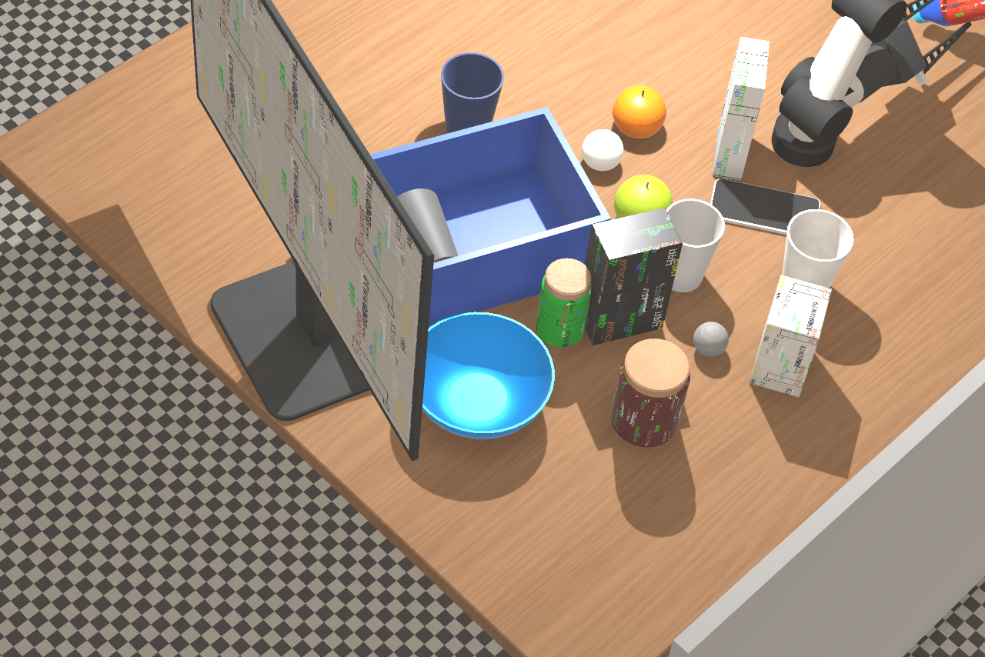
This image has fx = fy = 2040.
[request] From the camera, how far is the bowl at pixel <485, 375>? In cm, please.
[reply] 257 cm
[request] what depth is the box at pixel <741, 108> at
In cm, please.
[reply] 268 cm
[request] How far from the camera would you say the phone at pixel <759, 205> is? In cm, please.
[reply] 276 cm
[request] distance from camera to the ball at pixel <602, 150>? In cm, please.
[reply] 274 cm
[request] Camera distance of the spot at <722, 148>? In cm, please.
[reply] 275 cm
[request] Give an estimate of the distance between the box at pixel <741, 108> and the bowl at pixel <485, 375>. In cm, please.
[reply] 50 cm
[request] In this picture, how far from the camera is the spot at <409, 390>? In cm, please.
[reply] 223 cm
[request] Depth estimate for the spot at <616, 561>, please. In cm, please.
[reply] 243 cm
